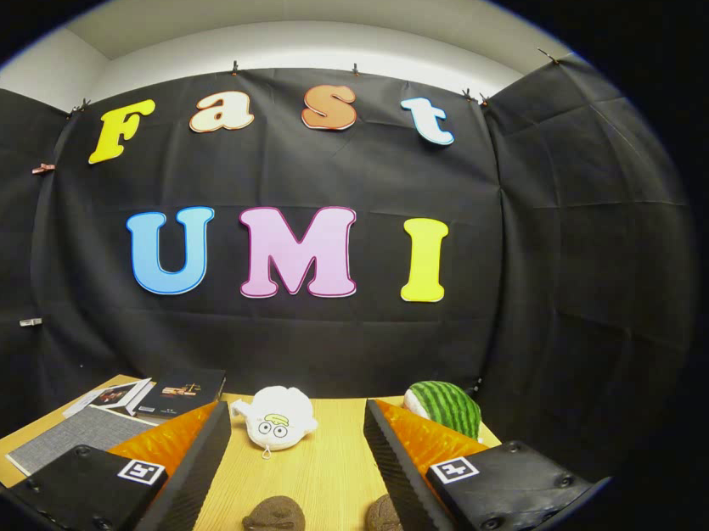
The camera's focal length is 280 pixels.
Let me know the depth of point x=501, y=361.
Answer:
Approx. 0.897 m.
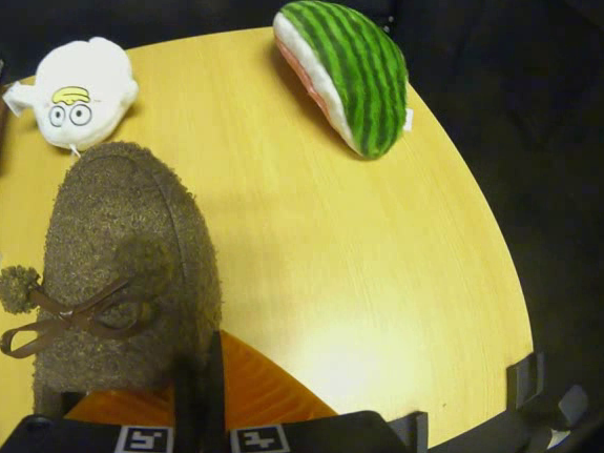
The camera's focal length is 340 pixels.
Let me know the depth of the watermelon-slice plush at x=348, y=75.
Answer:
Approx. 0.382 m.
